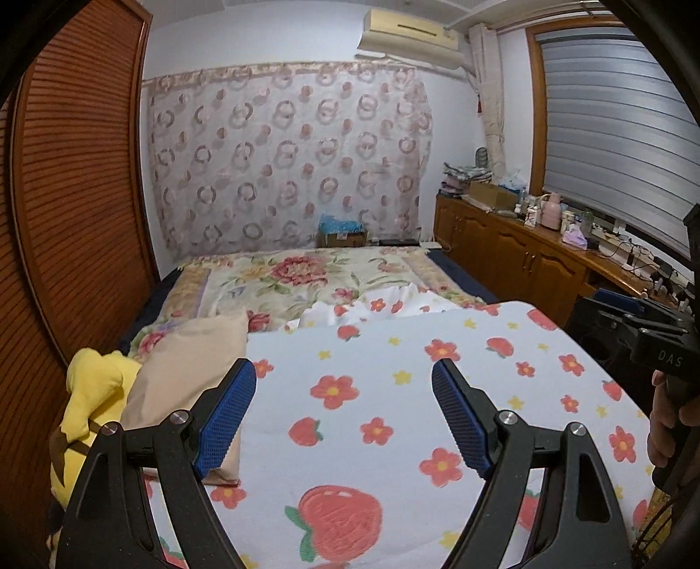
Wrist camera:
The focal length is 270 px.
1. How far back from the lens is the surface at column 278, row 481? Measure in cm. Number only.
19.5
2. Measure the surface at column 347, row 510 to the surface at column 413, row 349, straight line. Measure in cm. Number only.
23.4
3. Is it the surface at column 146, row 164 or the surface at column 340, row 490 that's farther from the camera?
surface at column 146, row 164
